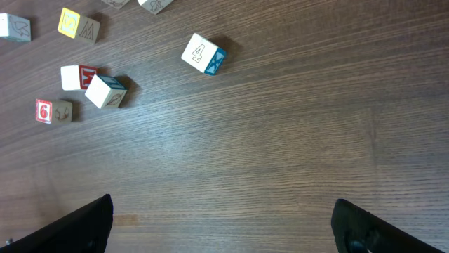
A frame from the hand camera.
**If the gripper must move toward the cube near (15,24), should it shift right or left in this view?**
Left.

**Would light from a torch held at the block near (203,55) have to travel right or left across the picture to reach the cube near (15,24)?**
Left.

